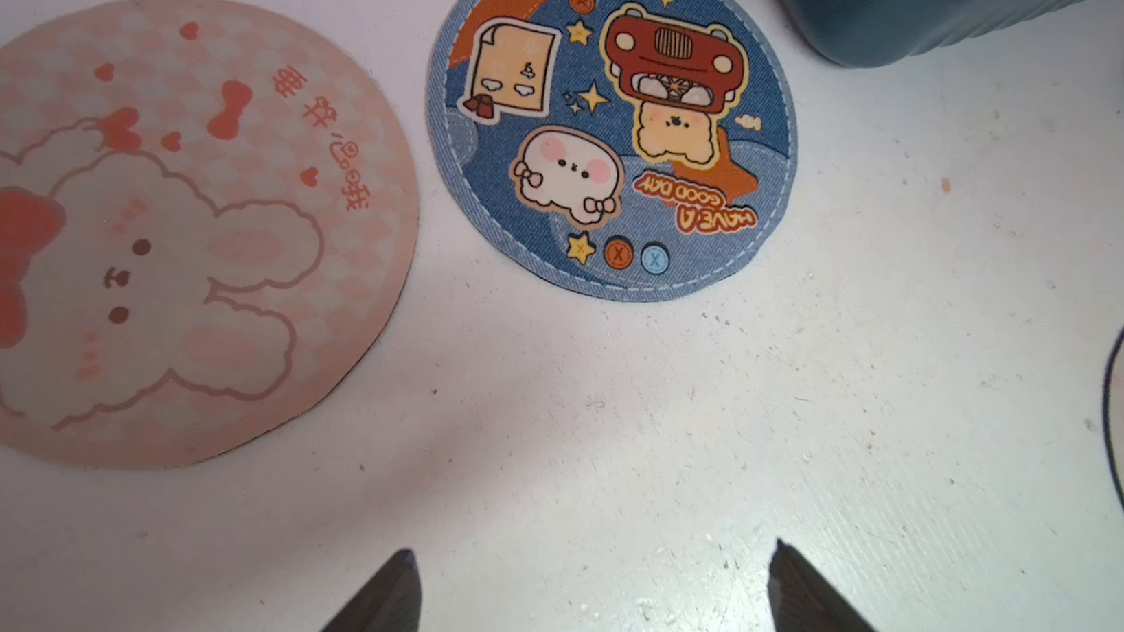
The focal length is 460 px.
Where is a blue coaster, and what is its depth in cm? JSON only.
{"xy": [612, 106], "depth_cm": 22.5}
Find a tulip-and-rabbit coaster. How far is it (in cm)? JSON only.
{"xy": [173, 197], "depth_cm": 18.2}
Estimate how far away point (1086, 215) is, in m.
0.268
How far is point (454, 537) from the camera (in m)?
0.175
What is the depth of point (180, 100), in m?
0.190
